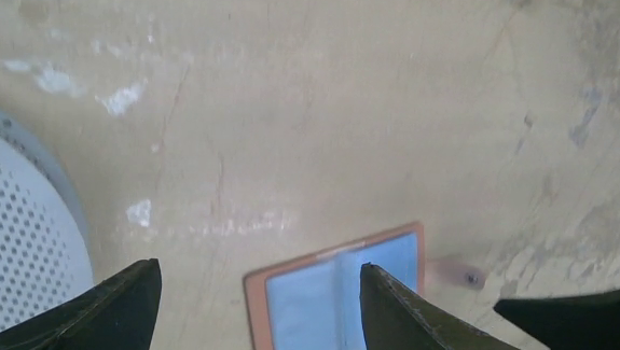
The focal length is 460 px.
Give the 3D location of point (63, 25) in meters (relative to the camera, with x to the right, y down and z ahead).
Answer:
(-0.133, -0.081, 0.244)

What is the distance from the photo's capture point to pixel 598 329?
12.97 inches

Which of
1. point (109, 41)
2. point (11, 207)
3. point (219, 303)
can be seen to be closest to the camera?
point (11, 207)

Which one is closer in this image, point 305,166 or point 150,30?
point 150,30

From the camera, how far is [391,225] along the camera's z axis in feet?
1.256

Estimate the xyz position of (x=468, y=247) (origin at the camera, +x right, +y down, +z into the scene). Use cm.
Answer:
(14.5, 6.7, 43.2)

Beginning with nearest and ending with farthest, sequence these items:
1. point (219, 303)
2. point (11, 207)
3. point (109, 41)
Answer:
point (11, 207) → point (109, 41) → point (219, 303)

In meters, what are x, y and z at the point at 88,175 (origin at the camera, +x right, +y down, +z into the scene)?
(-0.131, 0.000, 0.266)

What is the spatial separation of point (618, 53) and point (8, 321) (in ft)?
1.784

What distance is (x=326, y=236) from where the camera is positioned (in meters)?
0.355

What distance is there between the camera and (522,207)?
1.490ft

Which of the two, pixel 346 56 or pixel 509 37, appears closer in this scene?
pixel 346 56

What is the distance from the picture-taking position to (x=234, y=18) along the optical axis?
11.29 inches

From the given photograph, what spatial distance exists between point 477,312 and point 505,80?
0.734ft

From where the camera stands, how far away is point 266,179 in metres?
0.321

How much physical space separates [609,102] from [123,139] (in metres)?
0.462

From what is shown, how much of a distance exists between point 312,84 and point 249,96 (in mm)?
46

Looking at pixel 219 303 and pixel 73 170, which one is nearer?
pixel 73 170

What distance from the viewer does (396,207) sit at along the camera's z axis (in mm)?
381

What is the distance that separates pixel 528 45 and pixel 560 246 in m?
0.219

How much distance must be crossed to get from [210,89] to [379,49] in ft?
0.420

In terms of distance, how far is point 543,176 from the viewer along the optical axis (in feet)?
1.502

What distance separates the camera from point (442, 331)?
0.295 feet
